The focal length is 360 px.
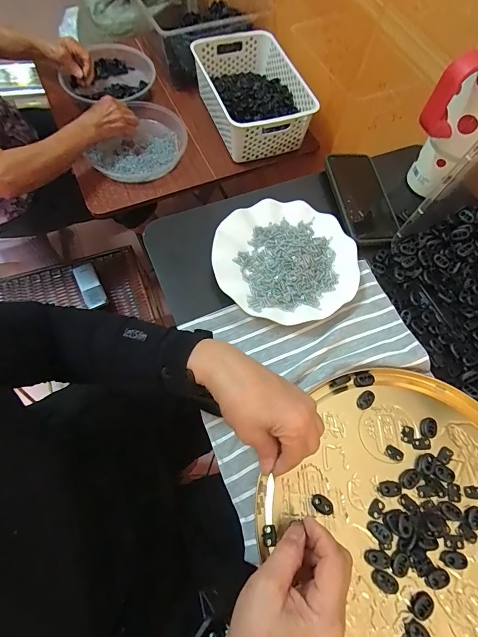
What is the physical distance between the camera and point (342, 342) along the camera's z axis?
43.2 centimetres

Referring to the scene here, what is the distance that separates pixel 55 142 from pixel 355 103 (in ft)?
2.037

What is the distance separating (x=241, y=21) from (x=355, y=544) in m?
1.107

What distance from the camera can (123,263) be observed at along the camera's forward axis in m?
0.975

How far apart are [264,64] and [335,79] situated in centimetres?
24.0

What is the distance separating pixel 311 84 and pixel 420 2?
0.323 metres

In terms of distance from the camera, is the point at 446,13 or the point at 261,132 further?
the point at 261,132

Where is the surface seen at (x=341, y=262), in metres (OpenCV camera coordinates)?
(0.135, -0.074, 0.465)

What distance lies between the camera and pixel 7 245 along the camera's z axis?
1006 mm

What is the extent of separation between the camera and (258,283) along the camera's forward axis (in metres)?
0.449

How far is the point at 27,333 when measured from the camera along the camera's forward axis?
0.315m

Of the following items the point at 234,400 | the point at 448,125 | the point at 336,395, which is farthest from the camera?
the point at 448,125

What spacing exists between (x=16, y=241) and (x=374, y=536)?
3.591ft

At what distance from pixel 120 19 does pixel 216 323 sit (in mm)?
1352

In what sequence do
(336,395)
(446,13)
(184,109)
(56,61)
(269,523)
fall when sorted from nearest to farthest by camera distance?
(269,523) < (336,395) < (446,13) < (56,61) < (184,109)

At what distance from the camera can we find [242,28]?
894 mm

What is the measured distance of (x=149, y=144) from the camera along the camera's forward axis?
84.1 centimetres

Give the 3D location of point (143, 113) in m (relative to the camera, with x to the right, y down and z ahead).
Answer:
(-0.233, -0.499, 0.866)

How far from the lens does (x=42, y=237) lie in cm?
101.3

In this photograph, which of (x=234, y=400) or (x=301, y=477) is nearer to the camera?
(x=234, y=400)

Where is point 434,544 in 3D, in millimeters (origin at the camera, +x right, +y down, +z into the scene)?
(187, 217, 341)

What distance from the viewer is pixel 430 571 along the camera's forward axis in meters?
0.331
